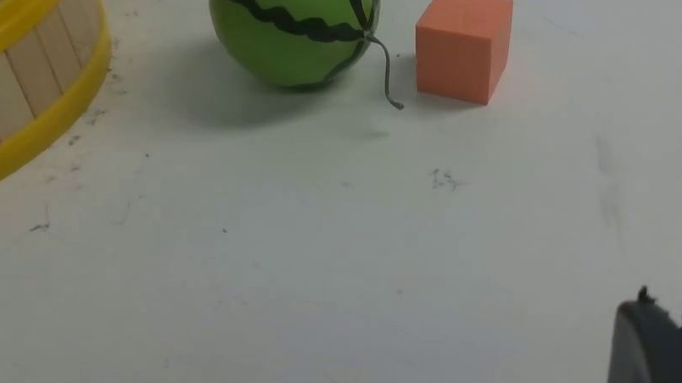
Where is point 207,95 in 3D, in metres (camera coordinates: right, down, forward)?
(-0.064, -0.046, 0.369)

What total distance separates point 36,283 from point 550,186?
201mm

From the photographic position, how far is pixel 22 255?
30.5 cm

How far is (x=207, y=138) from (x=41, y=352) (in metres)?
0.118

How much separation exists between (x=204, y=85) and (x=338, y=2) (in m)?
0.089

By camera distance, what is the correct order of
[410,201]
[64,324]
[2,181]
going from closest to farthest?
[64,324], [410,201], [2,181]

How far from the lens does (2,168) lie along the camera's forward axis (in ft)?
1.101

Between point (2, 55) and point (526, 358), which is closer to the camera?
point (526, 358)

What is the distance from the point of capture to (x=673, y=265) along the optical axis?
27.1cm

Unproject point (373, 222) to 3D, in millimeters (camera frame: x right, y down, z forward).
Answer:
(13, 12, 299)

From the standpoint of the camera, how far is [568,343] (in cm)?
25.3

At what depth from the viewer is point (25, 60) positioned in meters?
0.324

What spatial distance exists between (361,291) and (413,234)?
3.3cm

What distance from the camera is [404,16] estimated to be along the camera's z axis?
0.405 meters

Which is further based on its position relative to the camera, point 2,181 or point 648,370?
point 2,181

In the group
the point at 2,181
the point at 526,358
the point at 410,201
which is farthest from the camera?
the point at 2,181

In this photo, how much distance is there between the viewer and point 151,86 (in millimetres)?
379

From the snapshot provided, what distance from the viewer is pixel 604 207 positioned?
294 millimetres

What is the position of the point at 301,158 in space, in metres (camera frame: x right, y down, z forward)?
(-0.017, -0.014, 0.329)

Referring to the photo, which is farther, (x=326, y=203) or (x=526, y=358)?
(x=326, y=203)

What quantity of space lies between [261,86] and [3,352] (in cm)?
16.4

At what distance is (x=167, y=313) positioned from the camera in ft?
0.908

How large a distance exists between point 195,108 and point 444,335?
0.170 metres
